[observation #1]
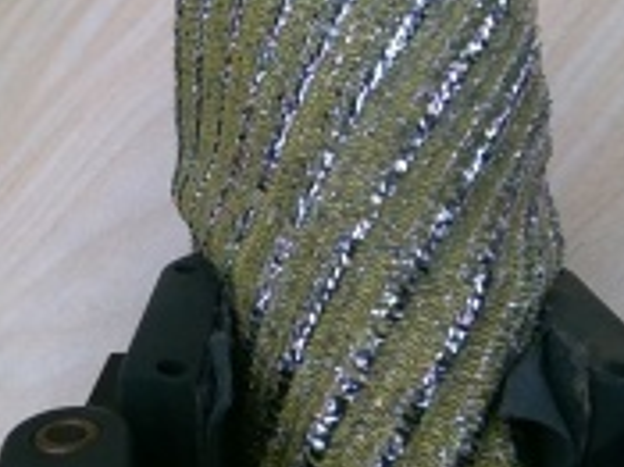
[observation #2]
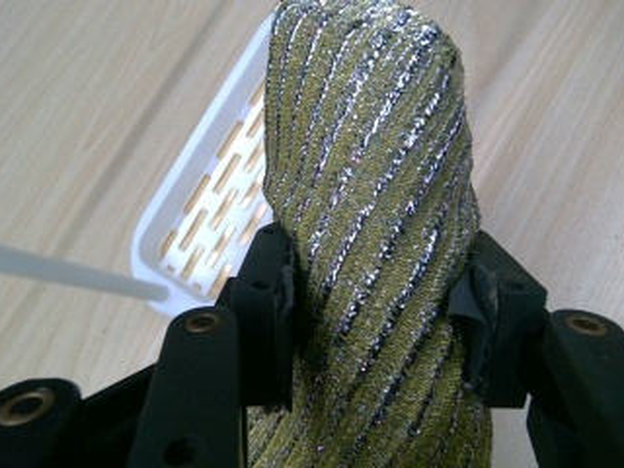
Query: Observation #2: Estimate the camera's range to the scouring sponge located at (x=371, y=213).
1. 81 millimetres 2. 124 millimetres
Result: 1.
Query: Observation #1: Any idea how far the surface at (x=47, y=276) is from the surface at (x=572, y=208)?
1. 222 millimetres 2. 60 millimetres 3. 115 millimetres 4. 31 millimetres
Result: 3.
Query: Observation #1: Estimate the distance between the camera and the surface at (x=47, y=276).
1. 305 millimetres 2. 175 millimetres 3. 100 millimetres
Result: 2.
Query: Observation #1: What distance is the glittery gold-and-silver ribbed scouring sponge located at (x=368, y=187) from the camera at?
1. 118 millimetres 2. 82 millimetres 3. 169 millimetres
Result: 2.
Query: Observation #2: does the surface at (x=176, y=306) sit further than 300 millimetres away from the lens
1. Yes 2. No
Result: 2.
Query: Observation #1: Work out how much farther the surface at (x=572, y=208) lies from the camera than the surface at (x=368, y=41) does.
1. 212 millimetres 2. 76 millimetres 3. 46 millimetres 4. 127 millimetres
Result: 2.
